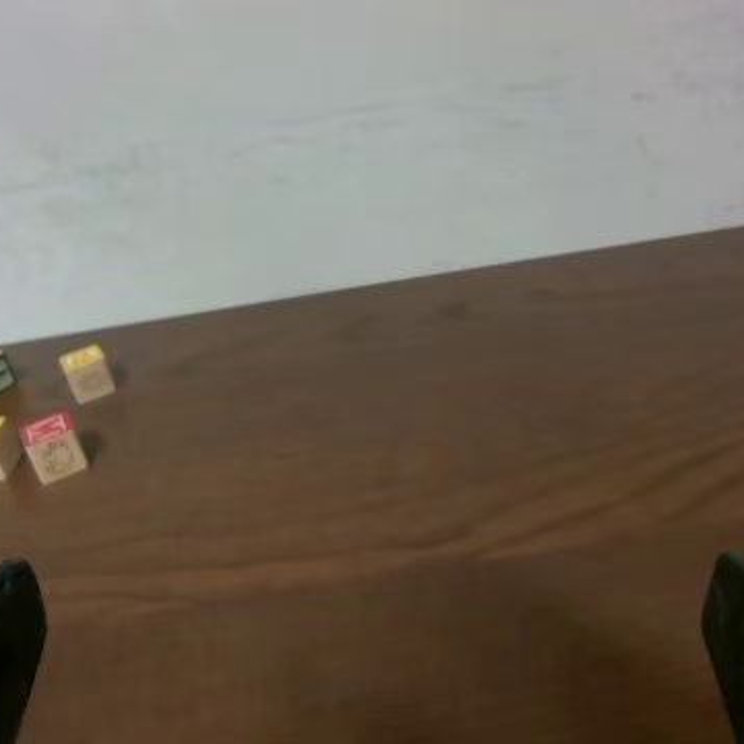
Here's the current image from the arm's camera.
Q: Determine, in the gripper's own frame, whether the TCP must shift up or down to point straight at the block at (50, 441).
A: down
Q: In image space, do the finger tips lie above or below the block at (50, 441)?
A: below
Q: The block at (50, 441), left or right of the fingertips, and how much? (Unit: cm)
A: left: 19.2 cm
